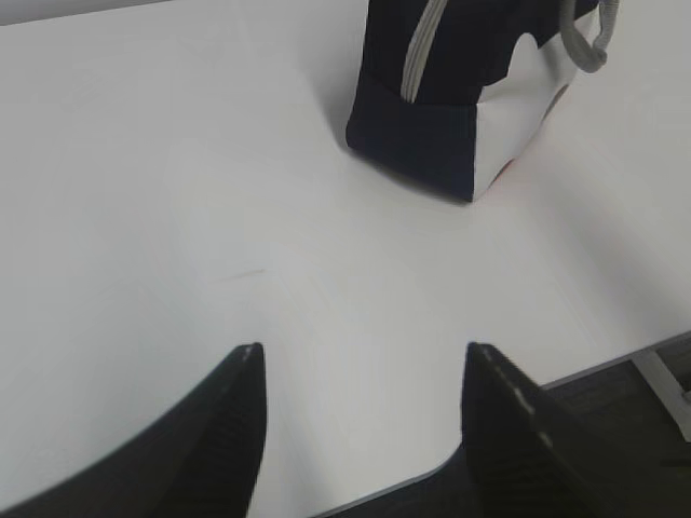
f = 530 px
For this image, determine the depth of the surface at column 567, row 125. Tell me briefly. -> Approximately 57.3 cm.
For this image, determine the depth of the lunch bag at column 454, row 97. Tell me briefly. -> Approximately 39.1 cm.
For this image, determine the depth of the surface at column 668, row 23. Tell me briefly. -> Approximately 67.8 cm.
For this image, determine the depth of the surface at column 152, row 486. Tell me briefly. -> Approximately 6.7 cm.
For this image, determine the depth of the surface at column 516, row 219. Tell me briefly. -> Approximately 49.6 cm.
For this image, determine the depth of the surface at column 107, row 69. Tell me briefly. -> Approximately 64.0 cm.
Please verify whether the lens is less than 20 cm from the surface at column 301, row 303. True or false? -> false
